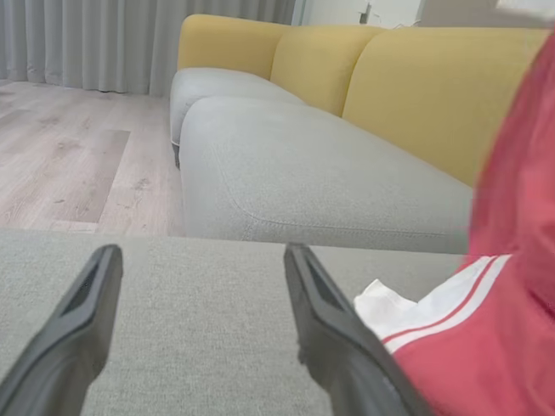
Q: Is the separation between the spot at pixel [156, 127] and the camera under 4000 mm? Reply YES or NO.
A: YES
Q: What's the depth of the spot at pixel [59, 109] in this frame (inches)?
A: Depth: 95.6 in.
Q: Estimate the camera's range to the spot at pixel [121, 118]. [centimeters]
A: 247.9 cm.
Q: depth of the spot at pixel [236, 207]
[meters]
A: About 0.653 m from the camera.
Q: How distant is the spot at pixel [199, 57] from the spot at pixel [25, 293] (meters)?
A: I get 2.678 m.
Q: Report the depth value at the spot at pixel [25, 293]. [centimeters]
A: That's 28.0 cm.
